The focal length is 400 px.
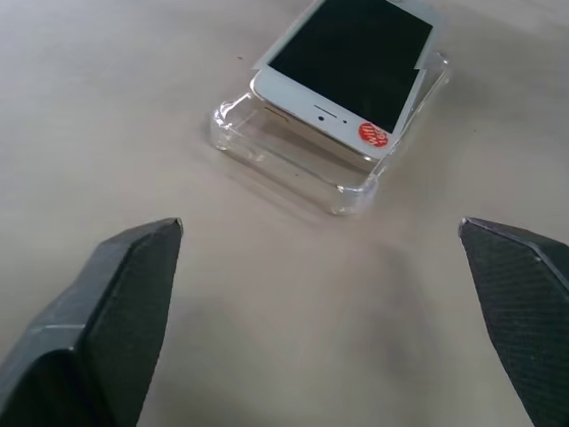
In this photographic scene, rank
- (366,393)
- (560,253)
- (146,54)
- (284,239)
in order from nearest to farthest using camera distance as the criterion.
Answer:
(560,253)
(366,393)
(284,239)
(146,54)

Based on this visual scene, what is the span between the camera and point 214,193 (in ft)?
0.433

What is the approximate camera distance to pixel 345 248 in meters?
0.129

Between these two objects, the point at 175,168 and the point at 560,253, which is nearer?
the point at 560,253

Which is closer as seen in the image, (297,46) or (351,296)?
(351,296)

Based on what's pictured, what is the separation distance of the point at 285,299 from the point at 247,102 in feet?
0.268

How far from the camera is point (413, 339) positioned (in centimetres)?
10.7

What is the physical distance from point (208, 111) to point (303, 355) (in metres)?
0.094

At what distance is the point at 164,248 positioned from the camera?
0.273 ft

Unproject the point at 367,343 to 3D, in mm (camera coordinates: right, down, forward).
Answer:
(22, 35, 107)

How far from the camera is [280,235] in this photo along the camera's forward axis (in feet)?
0.418

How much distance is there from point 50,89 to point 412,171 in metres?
0.135

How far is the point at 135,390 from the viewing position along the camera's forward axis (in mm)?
69

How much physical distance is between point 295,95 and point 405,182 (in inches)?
2.04

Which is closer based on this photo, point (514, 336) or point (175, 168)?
point (514, 336)

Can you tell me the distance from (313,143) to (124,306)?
0.099 meters

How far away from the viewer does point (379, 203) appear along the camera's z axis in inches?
5.63

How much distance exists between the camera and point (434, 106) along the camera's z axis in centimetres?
18.4

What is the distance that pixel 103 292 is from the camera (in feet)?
0.206

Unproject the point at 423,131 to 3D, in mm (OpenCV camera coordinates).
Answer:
(59, -35, 170)

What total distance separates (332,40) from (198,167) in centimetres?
8.4

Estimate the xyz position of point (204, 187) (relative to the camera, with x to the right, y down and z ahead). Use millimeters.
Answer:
(-26, -9, 132)

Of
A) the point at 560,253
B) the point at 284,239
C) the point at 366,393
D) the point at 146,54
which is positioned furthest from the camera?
the point at 146,54
